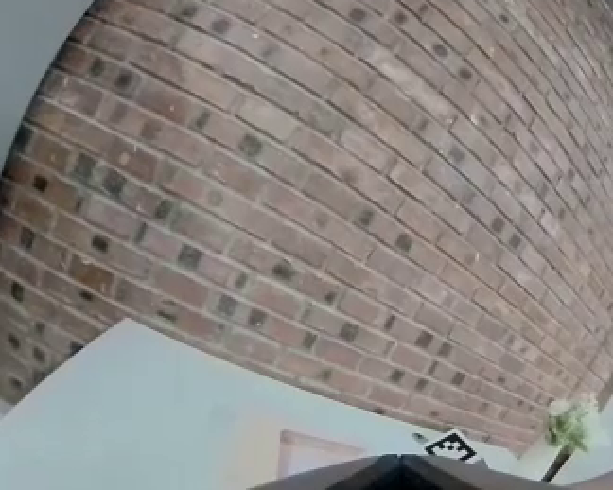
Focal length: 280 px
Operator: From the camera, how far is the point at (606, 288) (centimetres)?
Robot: 68.6 cm
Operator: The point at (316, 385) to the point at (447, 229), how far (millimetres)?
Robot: 480 mm
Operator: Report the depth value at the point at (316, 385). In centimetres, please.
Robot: 62.1 cm
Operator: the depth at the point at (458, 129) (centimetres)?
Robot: 59.4 cm
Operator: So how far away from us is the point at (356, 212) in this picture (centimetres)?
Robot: 59.6 cm
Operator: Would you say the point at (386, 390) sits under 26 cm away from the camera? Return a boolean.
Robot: false
